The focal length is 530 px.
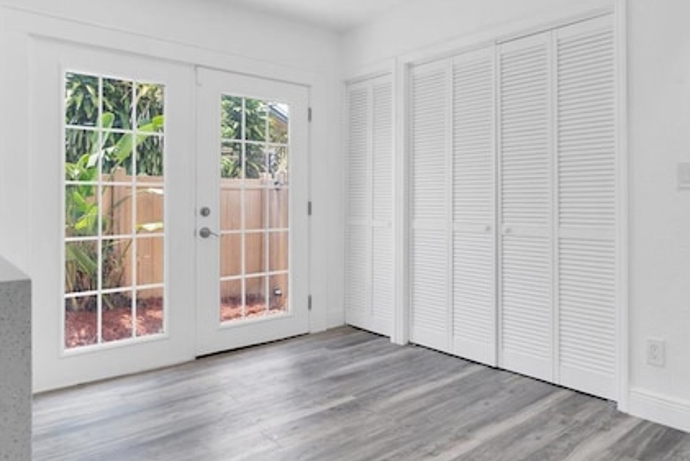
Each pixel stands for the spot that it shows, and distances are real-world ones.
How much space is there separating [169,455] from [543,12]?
285 cm

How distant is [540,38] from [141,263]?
9.17 feet

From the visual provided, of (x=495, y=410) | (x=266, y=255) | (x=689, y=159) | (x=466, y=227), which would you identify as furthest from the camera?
(x=266, y=255)

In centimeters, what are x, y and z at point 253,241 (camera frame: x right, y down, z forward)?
(-65, 7, 396)

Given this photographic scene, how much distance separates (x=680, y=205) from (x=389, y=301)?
220 cm

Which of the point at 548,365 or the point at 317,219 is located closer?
the point at 548,365

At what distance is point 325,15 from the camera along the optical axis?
152 inches

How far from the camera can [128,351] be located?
11.4ft

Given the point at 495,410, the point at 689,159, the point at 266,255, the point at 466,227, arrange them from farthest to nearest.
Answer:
the point at 266,255, the point at 466,227, the point at 495,410, the point at 689,159

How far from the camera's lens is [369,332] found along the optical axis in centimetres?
419

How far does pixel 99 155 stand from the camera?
3313 millimetres

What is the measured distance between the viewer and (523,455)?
7.24 ft

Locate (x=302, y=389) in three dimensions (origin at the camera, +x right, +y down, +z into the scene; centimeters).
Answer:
(-22, 87, 305)

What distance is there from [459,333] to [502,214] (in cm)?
88

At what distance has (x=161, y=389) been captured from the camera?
124 inches

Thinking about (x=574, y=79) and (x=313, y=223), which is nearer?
(x=574, y=79)

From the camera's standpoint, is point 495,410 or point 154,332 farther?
point 154,332

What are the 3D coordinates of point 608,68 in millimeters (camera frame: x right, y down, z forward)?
(1370, -840, 2536)

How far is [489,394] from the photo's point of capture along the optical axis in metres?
2.86

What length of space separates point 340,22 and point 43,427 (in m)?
3.13

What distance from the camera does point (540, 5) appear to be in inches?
110

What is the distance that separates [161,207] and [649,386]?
9.77 ft

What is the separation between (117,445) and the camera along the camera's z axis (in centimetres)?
250
